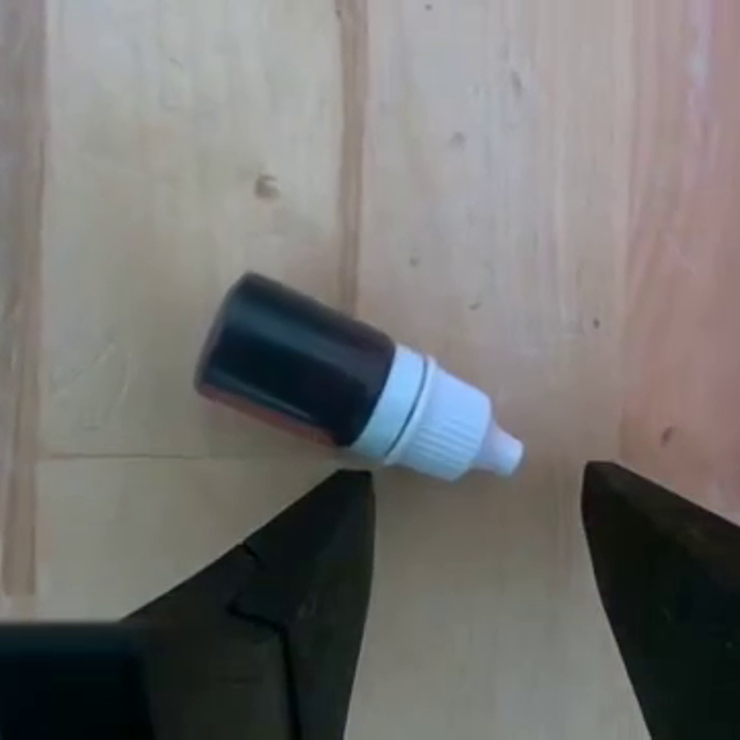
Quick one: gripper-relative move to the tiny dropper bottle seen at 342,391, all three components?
left: 1.9 centimetres; up: 2.8 centimetres; back: 2.8 centimetres
